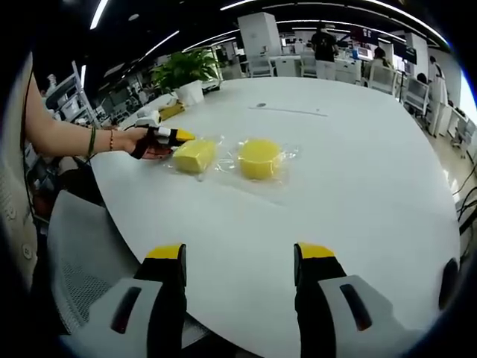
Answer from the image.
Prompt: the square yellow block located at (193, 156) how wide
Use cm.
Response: 10.0 centimeters

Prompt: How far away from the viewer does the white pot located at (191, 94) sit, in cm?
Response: 73.6 centimeters

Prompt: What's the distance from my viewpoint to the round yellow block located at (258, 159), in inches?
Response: 10.8 inches

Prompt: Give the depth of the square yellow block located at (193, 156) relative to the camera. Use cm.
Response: 32.4 centimeters

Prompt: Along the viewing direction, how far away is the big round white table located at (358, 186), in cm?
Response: 22.1 centimeters

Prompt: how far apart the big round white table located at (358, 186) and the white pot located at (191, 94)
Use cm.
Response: 83.2 centimeters

